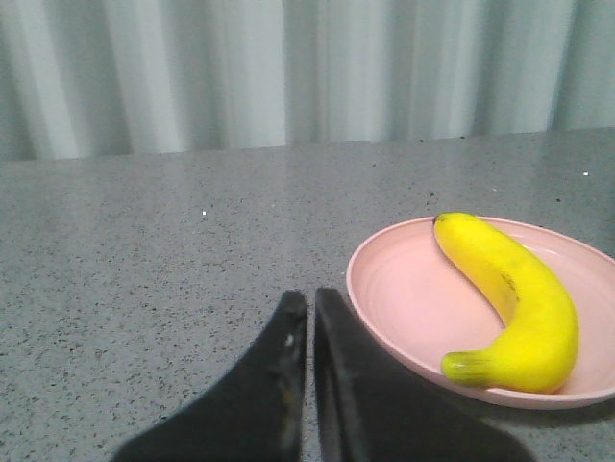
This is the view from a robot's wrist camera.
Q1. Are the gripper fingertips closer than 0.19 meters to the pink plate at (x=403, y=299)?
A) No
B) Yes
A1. A

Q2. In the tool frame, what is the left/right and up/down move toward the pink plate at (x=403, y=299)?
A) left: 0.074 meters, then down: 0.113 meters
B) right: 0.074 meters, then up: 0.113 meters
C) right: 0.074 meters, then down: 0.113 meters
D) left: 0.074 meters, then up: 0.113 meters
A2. C

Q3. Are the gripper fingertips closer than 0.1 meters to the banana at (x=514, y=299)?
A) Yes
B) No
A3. B

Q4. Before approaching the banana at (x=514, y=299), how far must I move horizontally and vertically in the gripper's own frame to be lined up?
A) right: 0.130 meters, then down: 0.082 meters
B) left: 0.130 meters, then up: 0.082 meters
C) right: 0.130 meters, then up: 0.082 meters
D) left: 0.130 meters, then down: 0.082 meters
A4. A

